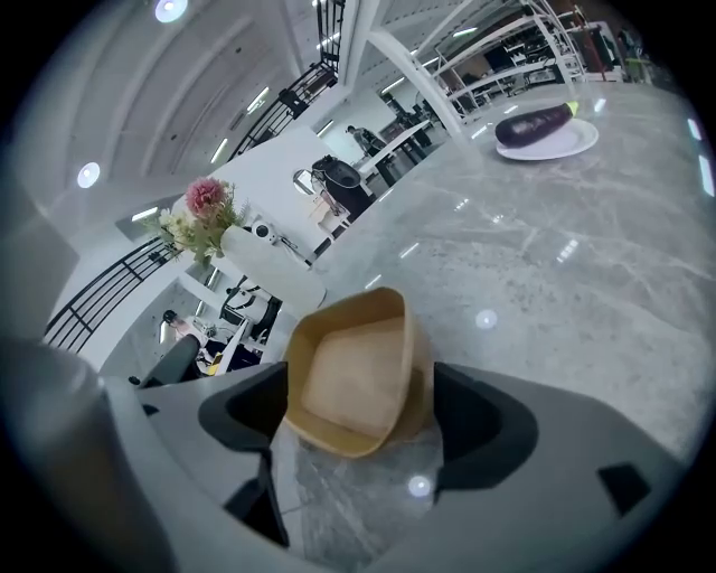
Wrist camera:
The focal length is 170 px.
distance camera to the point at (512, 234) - 0.11 m
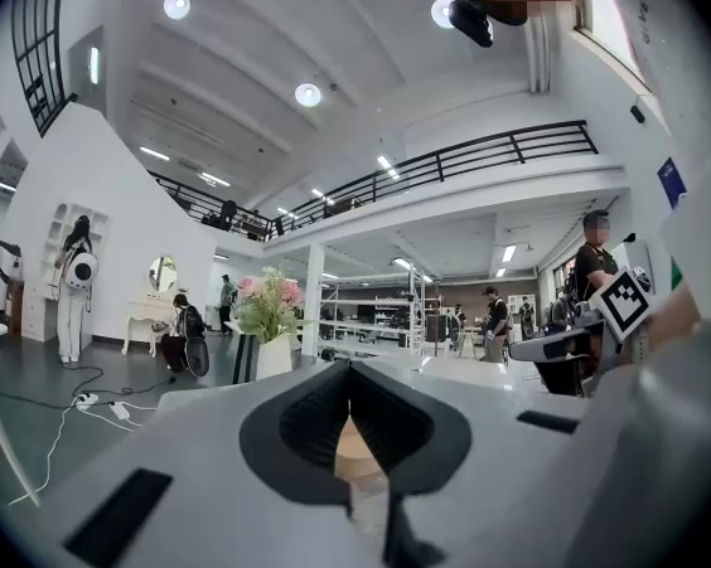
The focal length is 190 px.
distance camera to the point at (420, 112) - 2.93 m
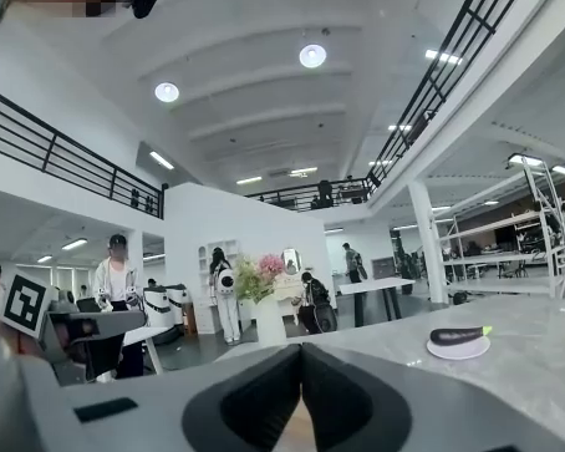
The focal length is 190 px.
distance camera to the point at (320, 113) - 5.50 m
